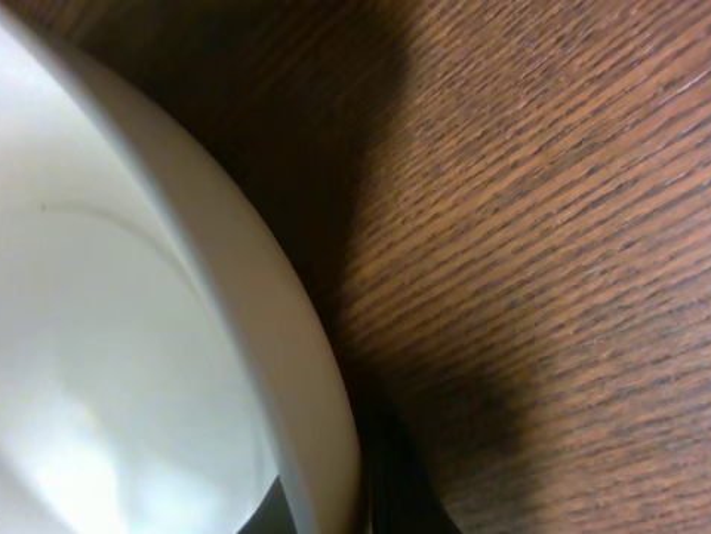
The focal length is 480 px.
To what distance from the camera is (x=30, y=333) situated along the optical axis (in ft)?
0.435

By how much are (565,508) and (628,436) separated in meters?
0.018

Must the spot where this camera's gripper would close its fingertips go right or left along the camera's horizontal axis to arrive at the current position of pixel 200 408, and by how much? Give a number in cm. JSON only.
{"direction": "left", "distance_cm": 3.4}

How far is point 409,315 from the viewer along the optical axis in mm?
93

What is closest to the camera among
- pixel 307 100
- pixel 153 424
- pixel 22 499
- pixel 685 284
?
pixel 685 284

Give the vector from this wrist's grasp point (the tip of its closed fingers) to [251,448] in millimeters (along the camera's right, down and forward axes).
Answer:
(-21, 8, 16)

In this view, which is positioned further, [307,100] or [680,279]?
[307,100]

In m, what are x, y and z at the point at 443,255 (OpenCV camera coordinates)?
(0.016, -0.002, 0.088)

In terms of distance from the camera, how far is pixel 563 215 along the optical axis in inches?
3.12

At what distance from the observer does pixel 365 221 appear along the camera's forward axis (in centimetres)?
9.4

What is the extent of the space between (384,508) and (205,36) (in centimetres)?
9.8

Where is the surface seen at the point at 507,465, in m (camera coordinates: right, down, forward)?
(0.028, 0.036, 0.089)

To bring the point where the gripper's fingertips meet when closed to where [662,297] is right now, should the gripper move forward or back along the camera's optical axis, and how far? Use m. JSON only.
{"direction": "back", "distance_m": 0.020}

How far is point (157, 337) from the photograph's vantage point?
115 mm

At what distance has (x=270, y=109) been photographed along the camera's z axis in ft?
0.323

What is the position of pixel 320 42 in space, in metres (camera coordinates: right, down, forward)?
(-0.007, -0.043, 0.092)

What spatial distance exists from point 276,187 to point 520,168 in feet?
0.159

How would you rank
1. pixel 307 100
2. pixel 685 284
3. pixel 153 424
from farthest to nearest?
1. pixel 153 424
2. pixel 307 100
3. pixel 685 284

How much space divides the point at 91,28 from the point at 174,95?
0.032 metres

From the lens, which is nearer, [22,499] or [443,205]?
[443,205]

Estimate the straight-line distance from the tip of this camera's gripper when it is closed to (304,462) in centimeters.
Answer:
3.0

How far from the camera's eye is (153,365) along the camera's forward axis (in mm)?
117

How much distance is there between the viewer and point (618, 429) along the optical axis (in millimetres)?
81

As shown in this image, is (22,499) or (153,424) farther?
(22,499)

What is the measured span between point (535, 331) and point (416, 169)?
0.035 metres

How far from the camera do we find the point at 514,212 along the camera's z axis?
8.2 cm
